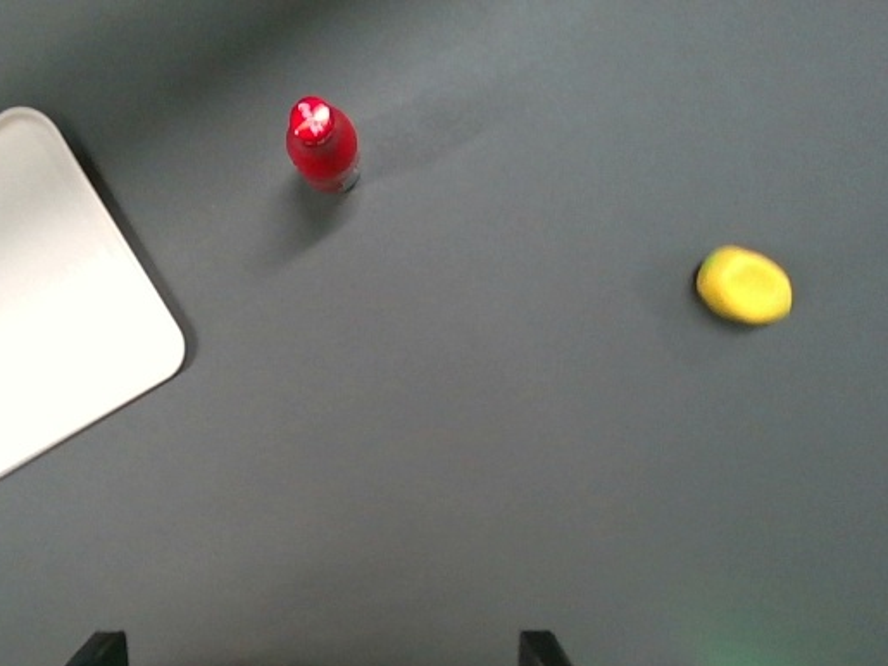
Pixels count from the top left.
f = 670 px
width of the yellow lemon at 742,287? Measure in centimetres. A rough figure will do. 8 centimetres
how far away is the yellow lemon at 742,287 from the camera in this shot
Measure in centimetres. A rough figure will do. 57 centimetres
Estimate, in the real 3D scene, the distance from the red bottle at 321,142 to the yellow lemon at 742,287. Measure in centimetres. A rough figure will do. 39 centimetres
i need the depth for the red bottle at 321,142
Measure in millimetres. 426 millimetres
